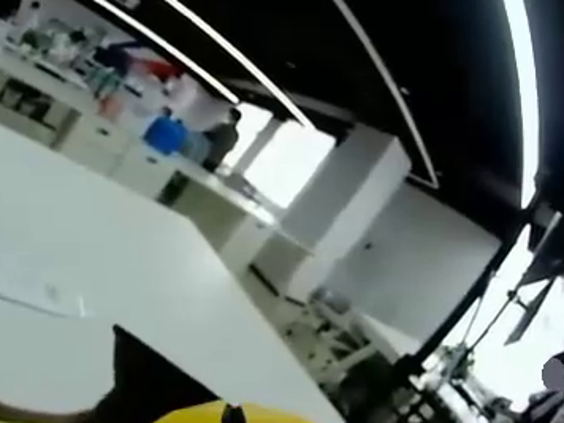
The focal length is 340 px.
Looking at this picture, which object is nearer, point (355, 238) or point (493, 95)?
point (493, 95)

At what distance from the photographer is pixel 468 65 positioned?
2562mm

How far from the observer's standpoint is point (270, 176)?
17.752ft

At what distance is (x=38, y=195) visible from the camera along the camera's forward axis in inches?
18.94

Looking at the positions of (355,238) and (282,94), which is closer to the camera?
(355,238)

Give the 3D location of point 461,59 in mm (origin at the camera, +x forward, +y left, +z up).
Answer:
(2552, -1680, 1438)

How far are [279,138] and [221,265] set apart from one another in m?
5.016

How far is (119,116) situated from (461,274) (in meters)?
4.200

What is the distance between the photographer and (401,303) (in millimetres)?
4101

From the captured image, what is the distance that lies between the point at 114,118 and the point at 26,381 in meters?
2.200

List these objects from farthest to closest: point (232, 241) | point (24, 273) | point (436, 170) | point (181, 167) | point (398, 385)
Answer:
1. point (436, 170)
2. point (232, 241)
3. point (181, 167)
4. point (398, 385)
5. point (24, 273)

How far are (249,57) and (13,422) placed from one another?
214.51 inches

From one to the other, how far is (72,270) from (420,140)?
14.171 feet

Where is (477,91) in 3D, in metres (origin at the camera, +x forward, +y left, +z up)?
(2.742, -1.930, 1.228)

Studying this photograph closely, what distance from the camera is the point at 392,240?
4.574 meters

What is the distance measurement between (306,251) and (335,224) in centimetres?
55.7

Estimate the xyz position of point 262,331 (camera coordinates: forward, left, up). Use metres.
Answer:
(0.639, 0.036, -0.238)

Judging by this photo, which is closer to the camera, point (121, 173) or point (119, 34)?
point (121, 173)

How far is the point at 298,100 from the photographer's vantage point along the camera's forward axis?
17.297ft

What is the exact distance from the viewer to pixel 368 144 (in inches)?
172.49

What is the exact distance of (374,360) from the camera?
199.7cm

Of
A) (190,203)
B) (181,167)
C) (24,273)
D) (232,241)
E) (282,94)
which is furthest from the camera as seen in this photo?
(282,94)

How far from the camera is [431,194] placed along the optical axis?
181.85 inches
